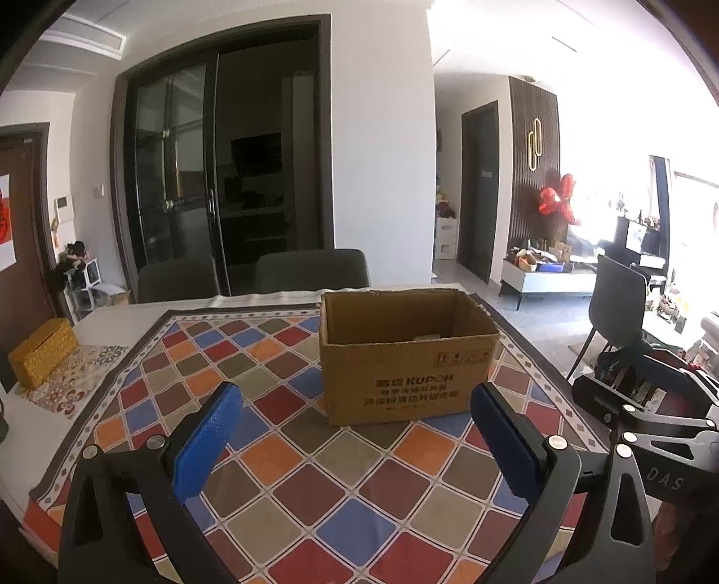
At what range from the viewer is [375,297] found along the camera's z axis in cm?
43.7

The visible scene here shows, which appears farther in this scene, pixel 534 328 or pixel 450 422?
pixel 534 328

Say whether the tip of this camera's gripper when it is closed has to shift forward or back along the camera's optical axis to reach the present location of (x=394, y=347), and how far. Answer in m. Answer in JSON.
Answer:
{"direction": "forward", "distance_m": 0.179}

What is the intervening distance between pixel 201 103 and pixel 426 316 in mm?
1811

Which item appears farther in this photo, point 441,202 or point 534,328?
point 441,202

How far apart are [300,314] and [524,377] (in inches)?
21.49

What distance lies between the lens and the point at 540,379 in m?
0.43

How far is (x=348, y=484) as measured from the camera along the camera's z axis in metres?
0.28

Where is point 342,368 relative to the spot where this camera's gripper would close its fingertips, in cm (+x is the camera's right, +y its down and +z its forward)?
(-1.6, 3.9, 18.9)

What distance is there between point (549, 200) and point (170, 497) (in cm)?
295.5

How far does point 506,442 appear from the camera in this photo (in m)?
0.08

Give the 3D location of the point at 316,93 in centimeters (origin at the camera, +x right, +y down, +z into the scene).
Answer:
(-22.2, -119.1, 120.3)

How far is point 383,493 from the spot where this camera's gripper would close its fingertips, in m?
0.24

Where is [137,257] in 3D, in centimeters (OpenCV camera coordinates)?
(-157.5, -34.8, 150.8)

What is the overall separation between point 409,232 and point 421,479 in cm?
144.0

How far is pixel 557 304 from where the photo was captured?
2.33m

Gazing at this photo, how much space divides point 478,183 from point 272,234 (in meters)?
2.60

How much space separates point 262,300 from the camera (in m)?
0.79

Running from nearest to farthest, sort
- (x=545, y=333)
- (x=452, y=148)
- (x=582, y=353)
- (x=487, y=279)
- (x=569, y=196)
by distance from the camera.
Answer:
(x=582, y=353) < (x=545, y=333) < (x=569, y=196) < (x=487, y=279) < (x=452, y=148)

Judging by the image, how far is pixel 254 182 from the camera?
8.871 ft

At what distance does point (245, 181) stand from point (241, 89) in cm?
143.5

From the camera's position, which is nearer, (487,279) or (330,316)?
(330,316)

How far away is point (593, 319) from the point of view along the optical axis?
1.12m

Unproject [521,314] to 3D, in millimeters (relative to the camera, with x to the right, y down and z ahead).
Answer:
(1509, 83, 2204)

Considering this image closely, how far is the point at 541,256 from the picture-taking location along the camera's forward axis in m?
2.12

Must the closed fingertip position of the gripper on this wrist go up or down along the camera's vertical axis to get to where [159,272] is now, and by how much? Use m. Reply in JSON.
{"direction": "up", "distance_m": 0.160}

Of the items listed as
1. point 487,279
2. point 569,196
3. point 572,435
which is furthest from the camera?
point 487,279
